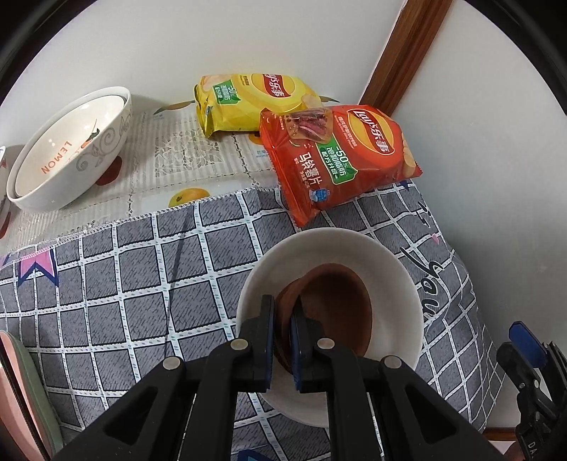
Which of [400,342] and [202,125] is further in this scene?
[202,125]

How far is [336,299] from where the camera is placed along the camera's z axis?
0.131 meters

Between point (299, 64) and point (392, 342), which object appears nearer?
point (392, 342)

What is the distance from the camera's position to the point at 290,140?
17.8 cm

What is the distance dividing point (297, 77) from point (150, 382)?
1.161 feet

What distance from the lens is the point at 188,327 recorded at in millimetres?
145

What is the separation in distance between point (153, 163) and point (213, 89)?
109mm

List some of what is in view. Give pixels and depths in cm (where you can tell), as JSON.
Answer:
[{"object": "brown bowl", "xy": [340, 312], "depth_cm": 12.9}, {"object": "white bowl", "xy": [386, 270], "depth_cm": 14.1}, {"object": "fruit-print mat", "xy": [184, 160], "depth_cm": 21.2}, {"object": "lemon bowls", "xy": [67, 160]}, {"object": "grey checked cloth", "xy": [124, 284], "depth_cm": 14.2}]

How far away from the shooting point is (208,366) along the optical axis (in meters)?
0.065

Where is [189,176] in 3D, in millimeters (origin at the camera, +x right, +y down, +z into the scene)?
(-93, -72, 203)

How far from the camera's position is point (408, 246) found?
0.217 m

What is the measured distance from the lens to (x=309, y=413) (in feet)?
0.301

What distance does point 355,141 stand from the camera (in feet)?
0.622

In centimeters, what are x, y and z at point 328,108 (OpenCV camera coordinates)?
(5.0, -14.3, 19.0)

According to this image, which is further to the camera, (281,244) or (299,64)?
(299,64)

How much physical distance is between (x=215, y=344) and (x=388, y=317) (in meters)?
0.128

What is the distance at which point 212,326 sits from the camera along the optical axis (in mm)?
150
